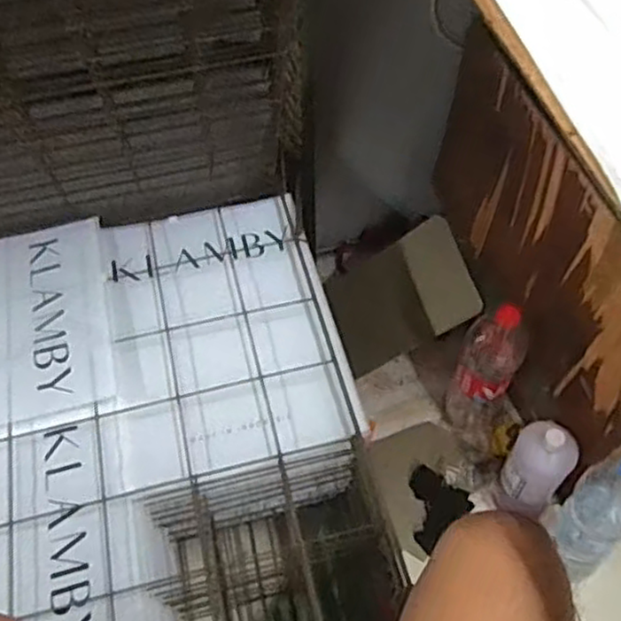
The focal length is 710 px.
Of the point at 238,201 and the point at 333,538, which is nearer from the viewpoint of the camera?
the point at 333,538

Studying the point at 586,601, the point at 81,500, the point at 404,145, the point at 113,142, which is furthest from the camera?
the point at 404,145

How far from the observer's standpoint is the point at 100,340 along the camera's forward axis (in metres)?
0.895

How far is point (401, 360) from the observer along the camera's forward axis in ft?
4.002

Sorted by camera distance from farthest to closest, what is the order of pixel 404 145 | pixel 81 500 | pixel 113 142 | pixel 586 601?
pixel 404 145
pixel 586 601
pixel 113 142
pixel 81 500

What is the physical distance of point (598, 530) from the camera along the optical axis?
92.3cm

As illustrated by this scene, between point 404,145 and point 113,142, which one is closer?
point 113,142

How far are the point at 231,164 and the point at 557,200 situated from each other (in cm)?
43.5

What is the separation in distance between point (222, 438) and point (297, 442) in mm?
88

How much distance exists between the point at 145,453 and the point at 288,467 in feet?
0.552

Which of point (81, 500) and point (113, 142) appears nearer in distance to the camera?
point (81, 500)

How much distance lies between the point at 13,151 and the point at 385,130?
0.635 m

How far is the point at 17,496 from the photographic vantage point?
0.792 m

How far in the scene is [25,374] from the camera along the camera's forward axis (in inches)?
34.07

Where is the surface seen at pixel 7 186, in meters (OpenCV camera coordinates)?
(-0.402, -0.165, 0.936)

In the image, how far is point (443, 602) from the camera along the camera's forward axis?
0.541 metres

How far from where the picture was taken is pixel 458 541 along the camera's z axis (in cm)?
57.2

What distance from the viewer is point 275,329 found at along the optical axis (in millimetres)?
916

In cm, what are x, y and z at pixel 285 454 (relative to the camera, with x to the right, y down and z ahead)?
(-2.8, 16.4, 80.8)

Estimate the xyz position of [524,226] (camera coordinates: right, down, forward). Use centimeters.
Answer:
(30.6, -12.0, 100.9)

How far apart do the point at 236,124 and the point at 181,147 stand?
0.271 ft

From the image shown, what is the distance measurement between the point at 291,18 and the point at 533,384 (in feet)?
2.066

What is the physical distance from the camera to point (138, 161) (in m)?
0.938
